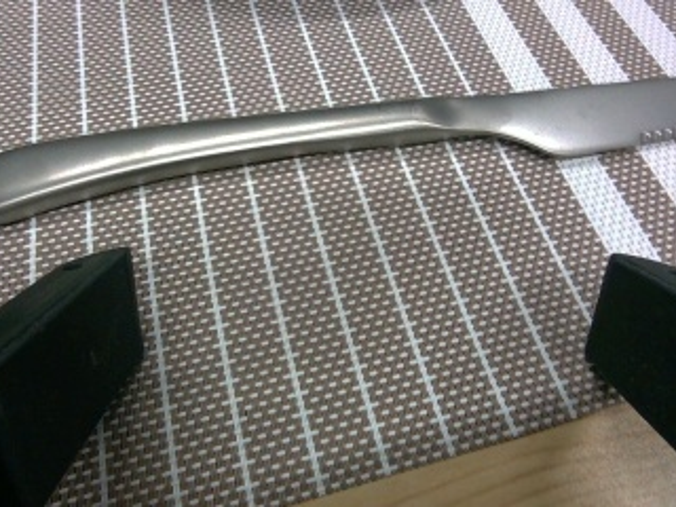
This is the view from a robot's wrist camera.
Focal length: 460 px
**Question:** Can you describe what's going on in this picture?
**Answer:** A silver table knife with a serrated edge lies across a brown and white striped woven placemat. Two dark gripper fingers reach in from the left and right sides, below the knife. A bit of light wood shows at the bottom right.

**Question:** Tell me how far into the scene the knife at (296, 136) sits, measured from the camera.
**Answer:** 4.3 inches

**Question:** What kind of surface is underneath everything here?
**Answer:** It is a woven brown mat with white stripes, with a light wooden surface showing at the bottom right.

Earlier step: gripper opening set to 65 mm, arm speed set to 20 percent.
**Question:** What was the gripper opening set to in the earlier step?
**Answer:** The gripper opening was set to 65 mm.

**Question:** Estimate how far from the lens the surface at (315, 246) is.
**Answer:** 4.1 inches

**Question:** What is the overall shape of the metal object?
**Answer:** Long, slender and gently curved

